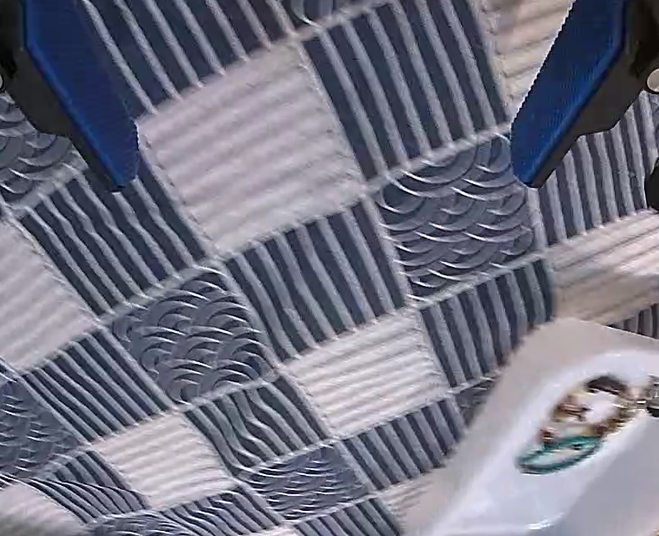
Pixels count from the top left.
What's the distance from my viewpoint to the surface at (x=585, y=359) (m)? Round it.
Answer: 0.20
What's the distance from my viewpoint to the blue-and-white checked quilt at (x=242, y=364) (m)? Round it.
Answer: 0.27
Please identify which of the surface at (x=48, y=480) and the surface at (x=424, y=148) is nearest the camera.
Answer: surface at (x=424, y=148)
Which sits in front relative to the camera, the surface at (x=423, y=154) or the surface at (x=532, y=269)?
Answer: surface at (x=423, y=154)
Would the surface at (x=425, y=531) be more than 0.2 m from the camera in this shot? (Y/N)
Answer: Y
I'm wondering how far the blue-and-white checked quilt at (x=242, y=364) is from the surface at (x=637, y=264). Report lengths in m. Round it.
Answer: 0.23
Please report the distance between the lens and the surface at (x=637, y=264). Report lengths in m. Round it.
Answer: 0.26
